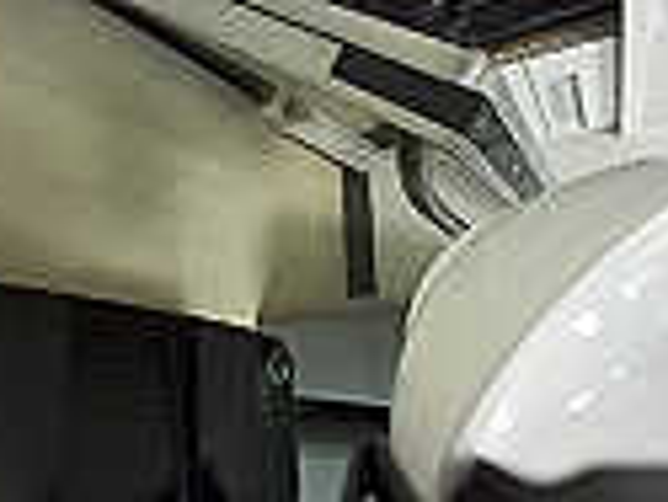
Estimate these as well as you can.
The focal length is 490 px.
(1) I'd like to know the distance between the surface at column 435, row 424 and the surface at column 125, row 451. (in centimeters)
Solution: Around 49.5 cm
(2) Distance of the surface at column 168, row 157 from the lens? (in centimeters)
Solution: Around 102.5 cm
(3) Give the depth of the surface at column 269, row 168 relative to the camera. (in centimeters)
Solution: Around 130.5 cm
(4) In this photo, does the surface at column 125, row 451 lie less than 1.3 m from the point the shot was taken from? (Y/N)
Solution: Y
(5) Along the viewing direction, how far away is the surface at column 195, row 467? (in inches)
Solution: Around 24.5 in
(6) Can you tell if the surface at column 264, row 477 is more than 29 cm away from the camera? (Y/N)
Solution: Y
